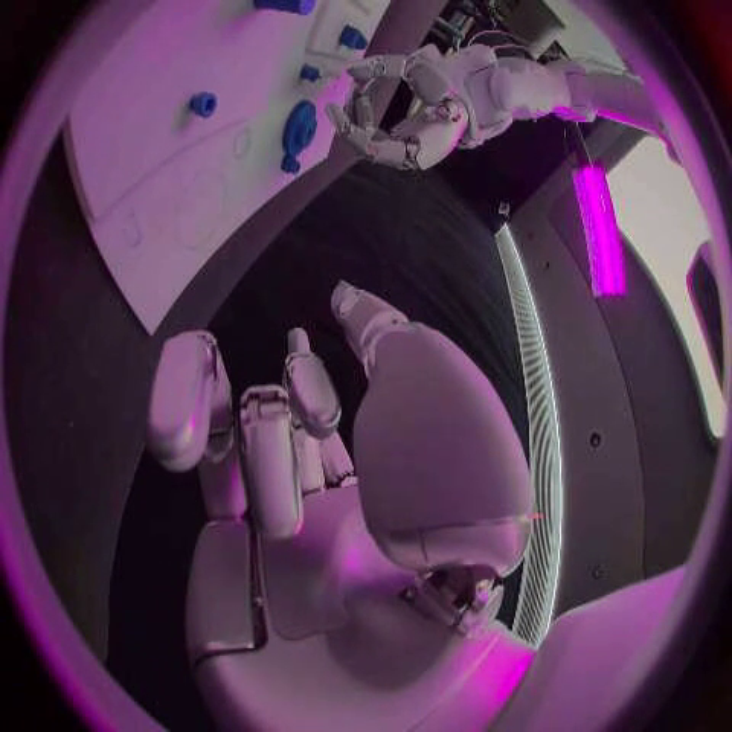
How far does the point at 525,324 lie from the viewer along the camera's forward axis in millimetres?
1320

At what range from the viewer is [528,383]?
114.9 cm

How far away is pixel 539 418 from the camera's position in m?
1.00
